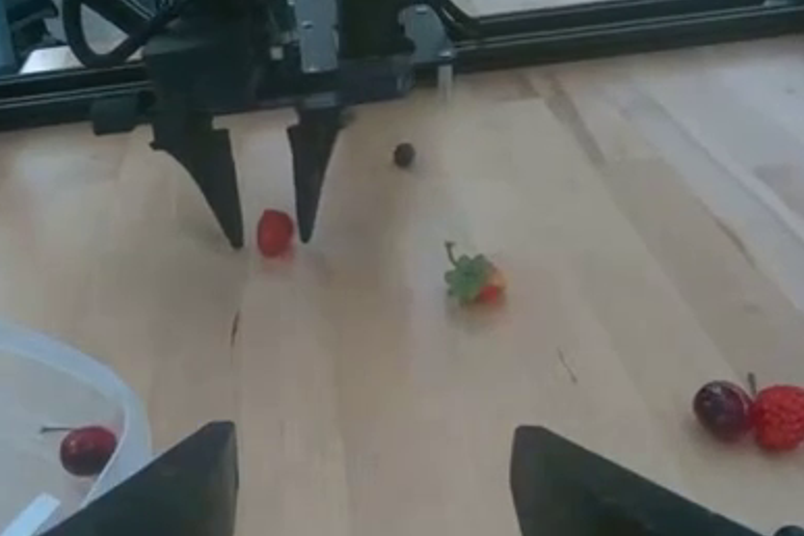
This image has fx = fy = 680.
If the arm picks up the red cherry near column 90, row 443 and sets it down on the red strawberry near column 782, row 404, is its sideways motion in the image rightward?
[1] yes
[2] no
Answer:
1
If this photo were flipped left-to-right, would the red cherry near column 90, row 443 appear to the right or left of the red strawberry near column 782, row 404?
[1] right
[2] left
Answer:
1
